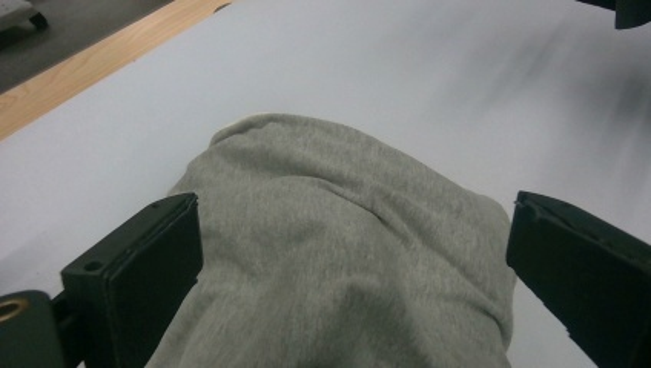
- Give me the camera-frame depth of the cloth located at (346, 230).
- 5.6 in.
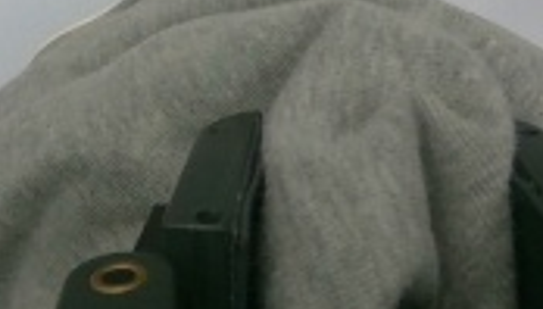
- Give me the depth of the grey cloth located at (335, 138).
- 3.9 in.
